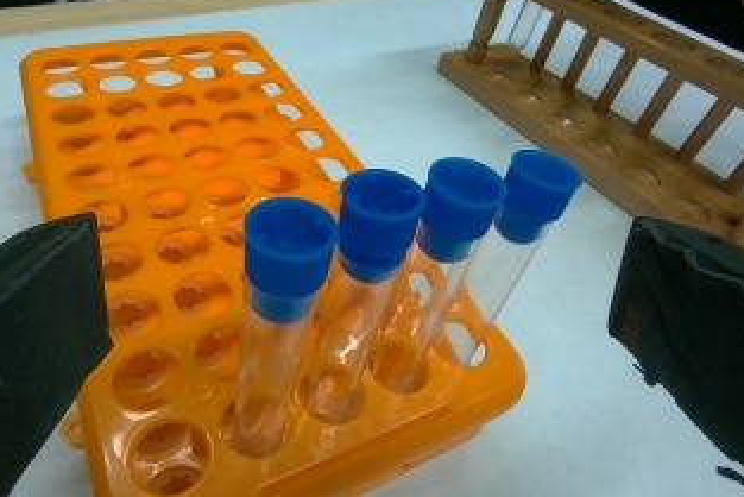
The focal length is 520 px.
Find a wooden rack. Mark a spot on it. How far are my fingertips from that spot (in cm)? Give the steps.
Where the fingertips would meet: pixel (353, 249), depth ≈ 11.4 cm
Wooden rack: pixel (650, 174), depth ≈ 30.4 cm
Forward = object depth − fingertip depth = 30.4 − 11.4 = 19.0 cm
Right of the fingertips ≈ 19.2 cm
Down from the fingertips ≈ -3.1 cm
Straight-line distance = √(forward² + right² + down²) = √(19.0² + 19.2² + (-3.1)²) = 27.2 cm
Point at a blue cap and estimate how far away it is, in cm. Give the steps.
Pixel: (540, 177)
Edge pixels: (505, 236), (556, 155)
Apparent size = √((556 − 505)² + (236 − 155)²) = 96 px
Physical size ≈ 2.3 cm
Distance = focal length × physical size / apparent size = 520 × 2.3 / 96 = 12.5 cm
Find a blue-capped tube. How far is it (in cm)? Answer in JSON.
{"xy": [288, 227], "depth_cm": 9.1}
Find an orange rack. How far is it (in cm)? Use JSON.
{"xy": [181, 134], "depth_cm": 22.8}
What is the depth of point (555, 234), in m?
0.277
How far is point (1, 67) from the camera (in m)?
0.334
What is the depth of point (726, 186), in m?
0.296
